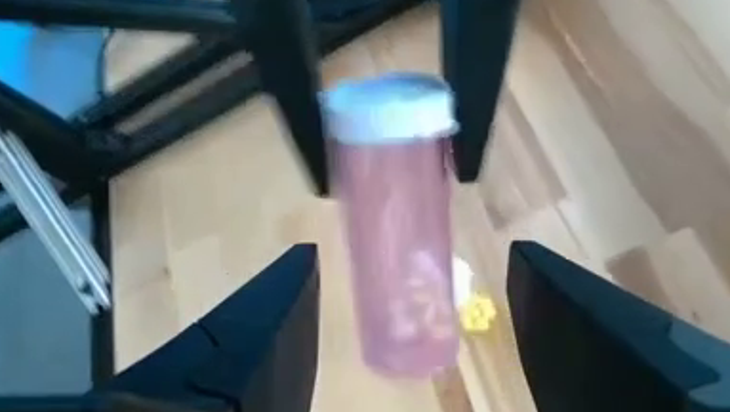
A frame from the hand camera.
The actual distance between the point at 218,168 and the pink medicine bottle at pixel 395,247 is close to 348 millimeters.
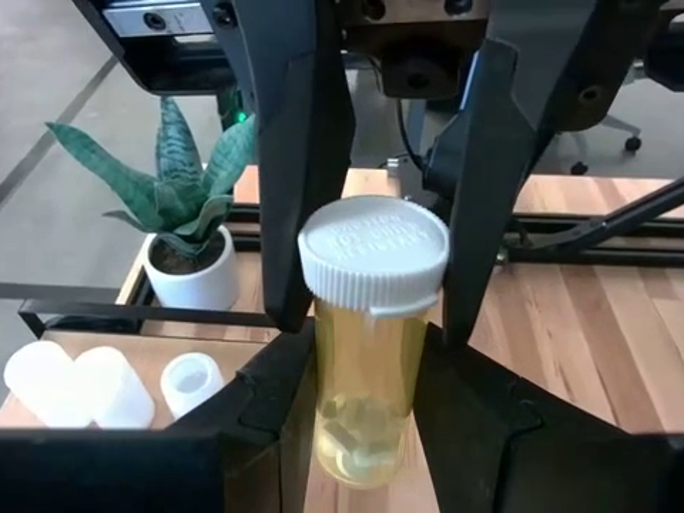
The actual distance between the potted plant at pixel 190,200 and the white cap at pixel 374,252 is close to 367 millimeters.
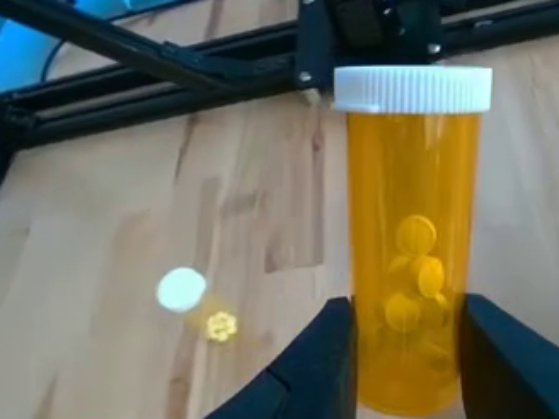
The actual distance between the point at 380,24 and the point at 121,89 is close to 262 millimeters.
